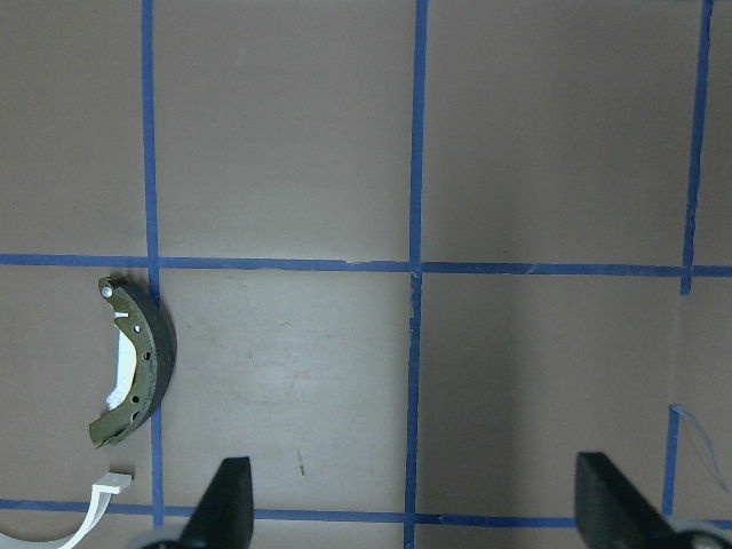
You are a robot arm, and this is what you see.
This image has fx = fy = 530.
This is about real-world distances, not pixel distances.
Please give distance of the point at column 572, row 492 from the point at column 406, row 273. Approx. 25.7 cm
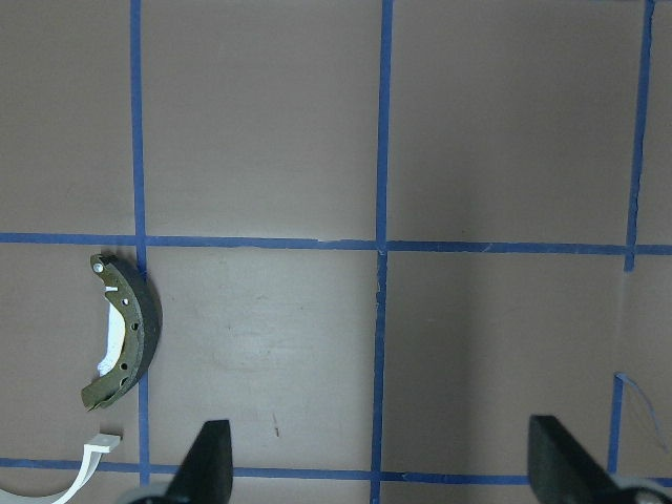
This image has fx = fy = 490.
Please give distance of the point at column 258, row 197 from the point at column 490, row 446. Approx. 34.3 cm
